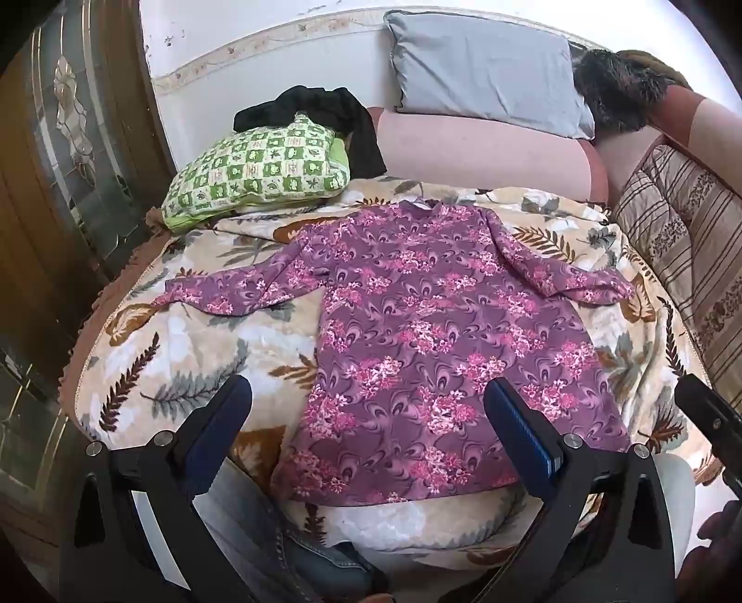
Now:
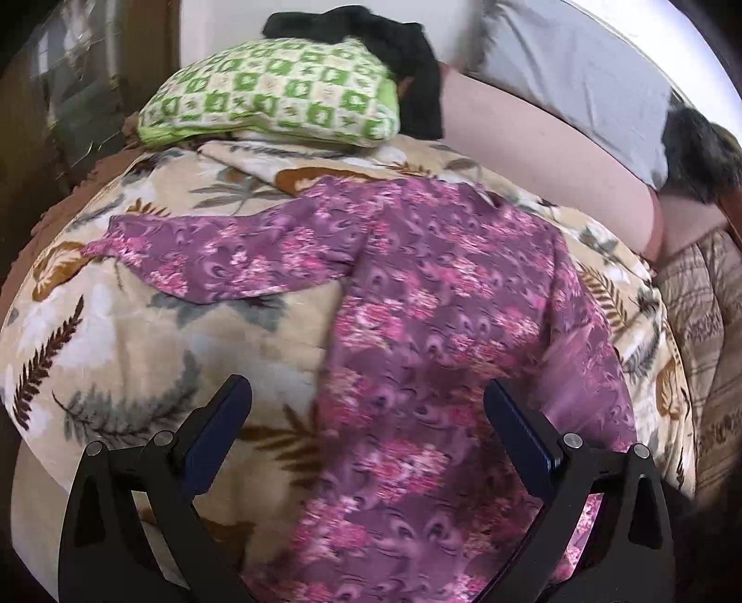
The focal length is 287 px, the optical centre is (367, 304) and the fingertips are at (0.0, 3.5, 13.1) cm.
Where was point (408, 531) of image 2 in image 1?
[381, 411]
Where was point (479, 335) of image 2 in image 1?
[423, 294]
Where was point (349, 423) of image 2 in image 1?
[334, 351]
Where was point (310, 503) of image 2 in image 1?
[314, 398]
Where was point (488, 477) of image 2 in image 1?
[440, 378]
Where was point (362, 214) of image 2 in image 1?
[331, 242]
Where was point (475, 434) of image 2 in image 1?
[417, 345]
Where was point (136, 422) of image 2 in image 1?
[209, 385]
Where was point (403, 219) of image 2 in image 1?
[359, 238]
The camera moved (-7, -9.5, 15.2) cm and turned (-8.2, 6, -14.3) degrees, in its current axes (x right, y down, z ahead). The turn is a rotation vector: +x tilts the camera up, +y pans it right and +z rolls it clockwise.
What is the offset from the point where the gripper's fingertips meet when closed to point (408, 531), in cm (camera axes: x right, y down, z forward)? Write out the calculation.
Same point in image 1: (381, 411)
Lens distortion: too large to triangulate
Depth: about 15.9 cm
Right of the camera: about 3.0 cm
Down from the camera: about 16.6 cm
From the fingertips = (right, down, depth) - fingertips = (3.0, 16.6, 15.9) - (0.0, 3.5, 13.1) = (3.0, 13.1, 2.8) cm
If I closed now, would that point be between the fingertips? no
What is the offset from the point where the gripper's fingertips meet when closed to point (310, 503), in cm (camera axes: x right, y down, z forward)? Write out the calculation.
Same point in image 1: (314, 398)
Lens distortion: too large to triangulate
Depth: about 14.4 cm
Right of the camera: about -3.5 cm
Down from the camera: about 12.3 cm
From the fingertips = (right, down, depth) - fingertips = (-3.5, 12.3, 14.4) - (0.0, 3.5, 13.1) = (-3.5, 8.8, 1.3) cm
If I closed now, would that point be between the fingertips? no
